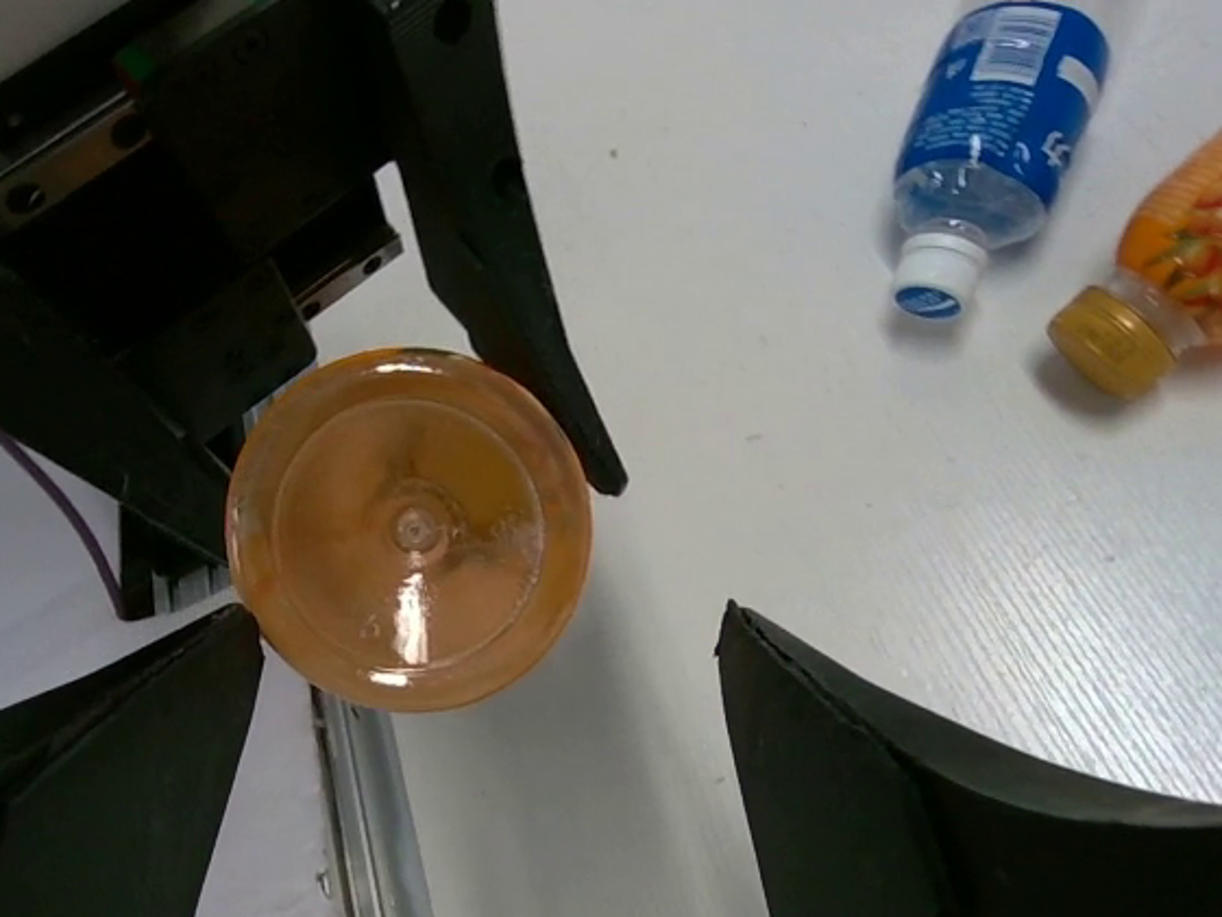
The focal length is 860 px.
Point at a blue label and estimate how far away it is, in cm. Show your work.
Position in the image: (1016, 79)
Edges: (933, 72), (1084, 129)
Span in the image = sqrt((1084 - 933)^2 + (129 - 72)^2) = 161 px
True span: about 5.9 cm
Depth = focal length * true span / span in the image = 860 * 5.9 / 161 = 31.5 cm
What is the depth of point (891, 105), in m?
0.401
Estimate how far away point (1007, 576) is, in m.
0.308
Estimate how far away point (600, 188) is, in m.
0.462
